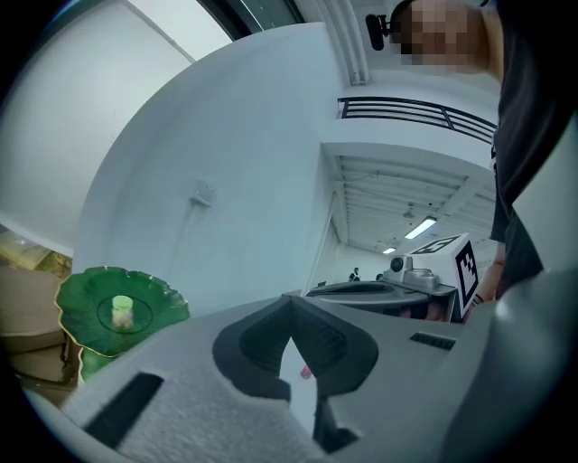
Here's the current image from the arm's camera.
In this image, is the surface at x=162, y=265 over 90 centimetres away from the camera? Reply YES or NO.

NO

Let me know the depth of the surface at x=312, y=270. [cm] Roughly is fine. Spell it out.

two hundred fourteen centimetres

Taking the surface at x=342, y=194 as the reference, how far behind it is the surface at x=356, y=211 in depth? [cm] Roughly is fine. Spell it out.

sixty-two centimetres

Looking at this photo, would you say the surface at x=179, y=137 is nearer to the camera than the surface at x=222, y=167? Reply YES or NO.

YES

